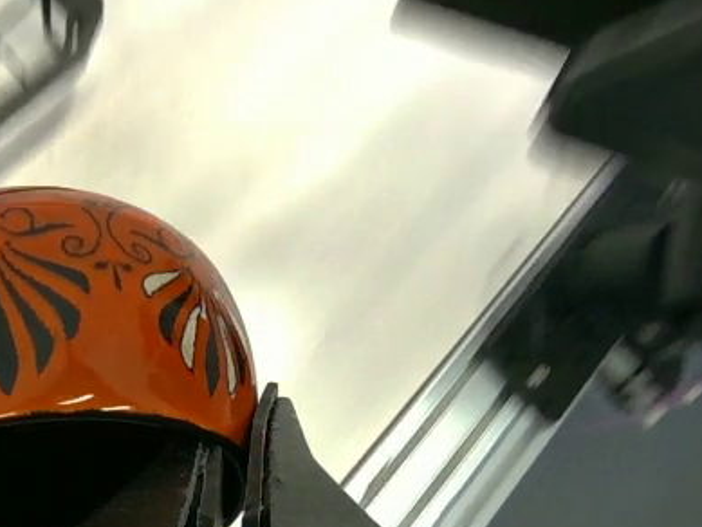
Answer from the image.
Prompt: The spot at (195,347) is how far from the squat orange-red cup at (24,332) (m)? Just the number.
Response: 0.028

